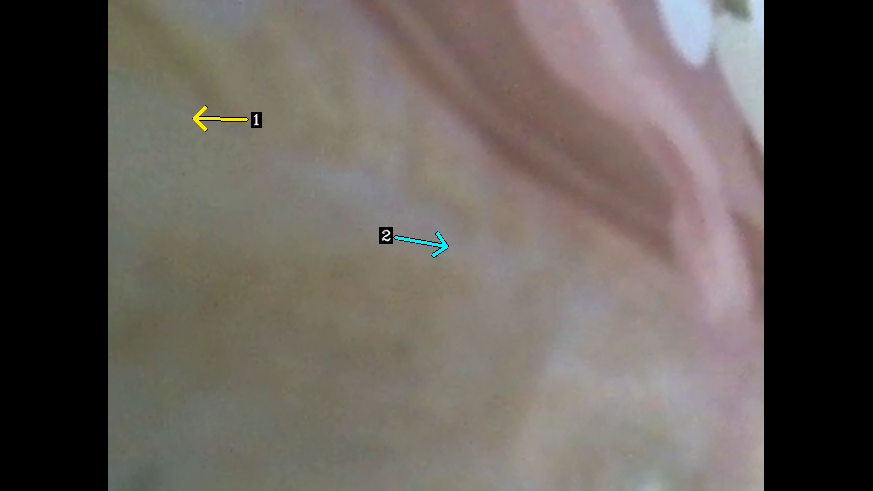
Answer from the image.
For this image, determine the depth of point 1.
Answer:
Around 48mm.
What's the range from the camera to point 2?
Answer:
Around 57mm.
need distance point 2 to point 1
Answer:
Around 19mm.
